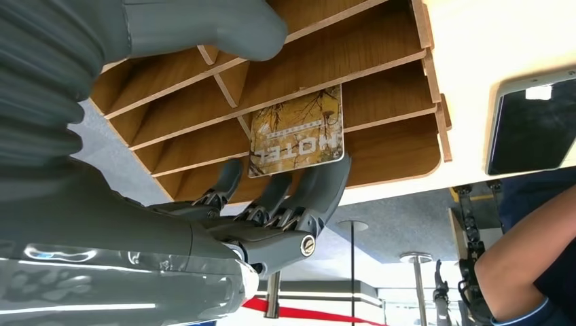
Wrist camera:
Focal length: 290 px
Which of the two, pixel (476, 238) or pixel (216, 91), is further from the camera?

Pixel (476, 238)

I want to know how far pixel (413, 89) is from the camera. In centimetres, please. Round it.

14 cm

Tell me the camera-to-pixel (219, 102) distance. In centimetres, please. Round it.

17 cm

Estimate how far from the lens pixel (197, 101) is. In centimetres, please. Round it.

19 cm

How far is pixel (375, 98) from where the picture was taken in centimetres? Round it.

15 cm

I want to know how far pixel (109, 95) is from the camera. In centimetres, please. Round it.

19 cm

